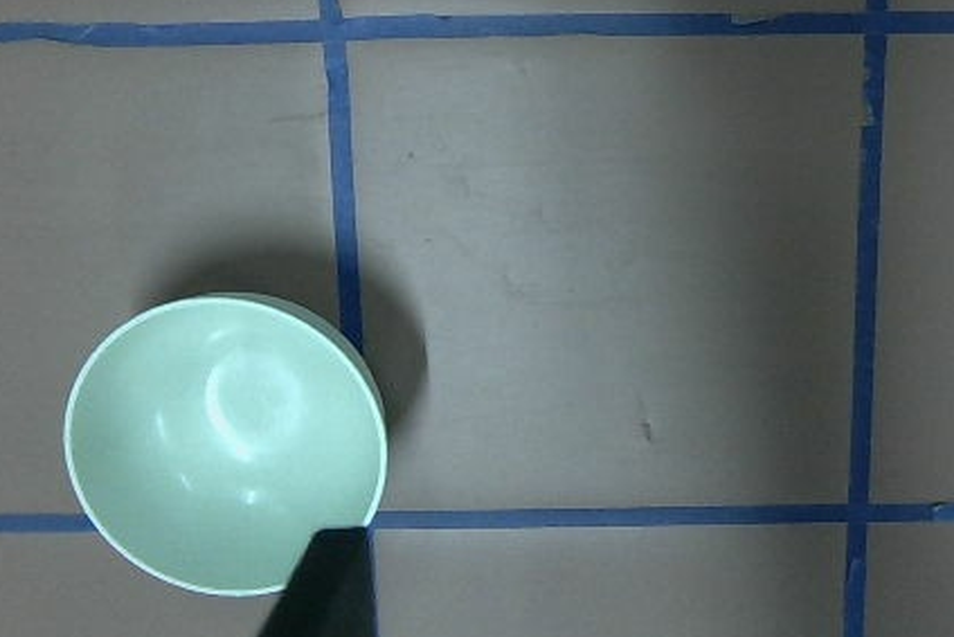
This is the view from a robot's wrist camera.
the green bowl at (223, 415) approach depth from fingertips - 0.319 m
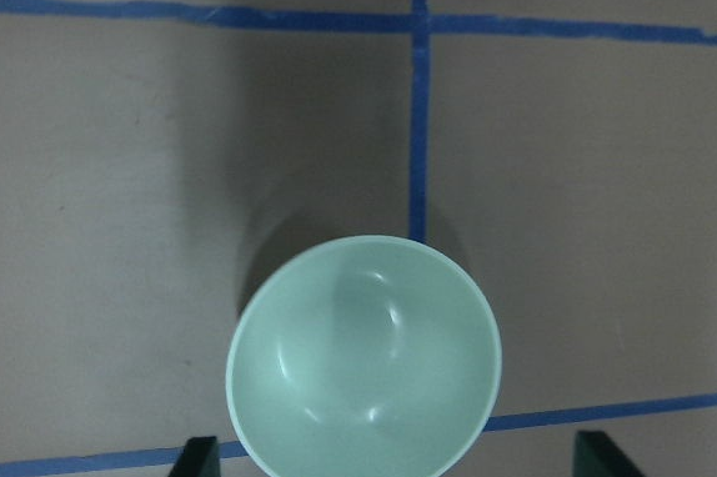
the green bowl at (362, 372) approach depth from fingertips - 0.165 m
